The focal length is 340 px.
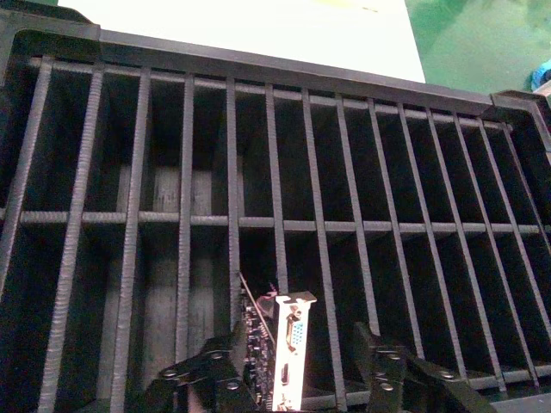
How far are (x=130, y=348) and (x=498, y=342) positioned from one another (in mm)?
347

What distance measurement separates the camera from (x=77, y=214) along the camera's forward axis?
25.1cm

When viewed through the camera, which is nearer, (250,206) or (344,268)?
(344,268)

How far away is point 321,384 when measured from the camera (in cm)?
28.2

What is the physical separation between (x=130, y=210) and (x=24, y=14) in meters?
0.180

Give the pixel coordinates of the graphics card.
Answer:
[291, 348]

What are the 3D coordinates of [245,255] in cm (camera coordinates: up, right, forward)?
(-4.7, -3.2, 34.0)

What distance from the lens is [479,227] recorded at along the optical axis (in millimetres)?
362

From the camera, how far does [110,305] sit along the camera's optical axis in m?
0.342

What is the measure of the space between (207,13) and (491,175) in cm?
46.5

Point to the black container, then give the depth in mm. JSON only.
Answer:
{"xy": [186, 172], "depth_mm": 292}

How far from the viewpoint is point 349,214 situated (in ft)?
1.090

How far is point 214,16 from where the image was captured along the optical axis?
1.708ft

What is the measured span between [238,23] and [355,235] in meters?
0.404

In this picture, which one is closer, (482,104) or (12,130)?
(12,130)

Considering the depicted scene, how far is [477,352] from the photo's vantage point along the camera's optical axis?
32.0 cm

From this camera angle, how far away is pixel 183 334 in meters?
0.246

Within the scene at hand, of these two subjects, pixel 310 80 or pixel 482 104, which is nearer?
pixel 310 80

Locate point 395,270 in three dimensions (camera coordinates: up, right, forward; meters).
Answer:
(-0.059, 0.112, 0.320)
